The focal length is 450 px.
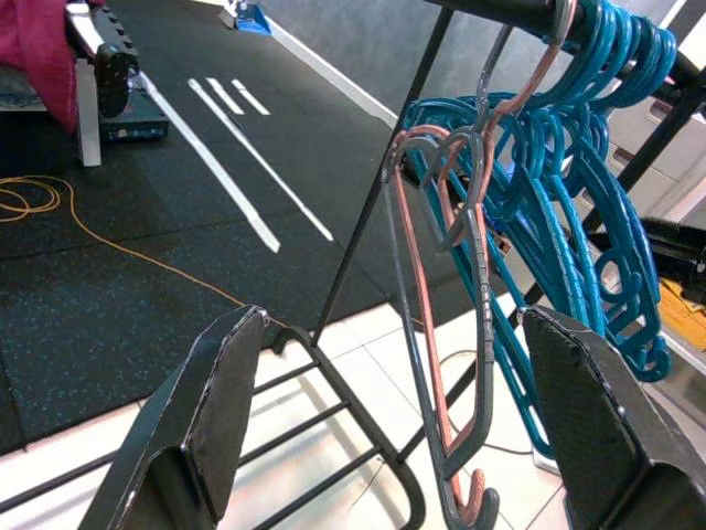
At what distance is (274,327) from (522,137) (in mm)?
863

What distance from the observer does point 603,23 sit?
0.232m

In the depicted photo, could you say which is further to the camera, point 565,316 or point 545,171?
point 545,171

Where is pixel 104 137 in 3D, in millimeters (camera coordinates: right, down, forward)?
(-720, -373, 1244)

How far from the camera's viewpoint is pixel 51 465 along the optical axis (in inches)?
27.61

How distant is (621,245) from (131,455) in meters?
0.326

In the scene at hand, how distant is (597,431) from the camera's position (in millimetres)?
76

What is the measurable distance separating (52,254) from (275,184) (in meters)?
0.685

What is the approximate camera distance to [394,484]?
918 millimetres

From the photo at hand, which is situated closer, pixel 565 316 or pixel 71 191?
pixel 565 316

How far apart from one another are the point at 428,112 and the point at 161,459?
0.984ft

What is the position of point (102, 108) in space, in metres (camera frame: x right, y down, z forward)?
(-0.553, -0.346, 0.947)

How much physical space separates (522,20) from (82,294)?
0.973 m

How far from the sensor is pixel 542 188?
0.268 meters

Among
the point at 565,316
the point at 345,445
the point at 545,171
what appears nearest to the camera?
the point at 565,316

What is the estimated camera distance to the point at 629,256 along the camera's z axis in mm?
306

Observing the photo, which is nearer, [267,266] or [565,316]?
[565,316]

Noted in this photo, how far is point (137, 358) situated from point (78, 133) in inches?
25.39

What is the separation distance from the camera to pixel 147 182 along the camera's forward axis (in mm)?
1227

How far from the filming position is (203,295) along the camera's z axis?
1035mm

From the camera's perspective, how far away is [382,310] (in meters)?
1.278

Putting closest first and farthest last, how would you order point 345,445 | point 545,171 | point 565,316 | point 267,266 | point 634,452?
point 634,452
point 565,316
point 545,171
point 345,445
point 267,266

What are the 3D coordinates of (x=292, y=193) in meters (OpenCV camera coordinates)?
(-0.221, -0.249, 1.470)
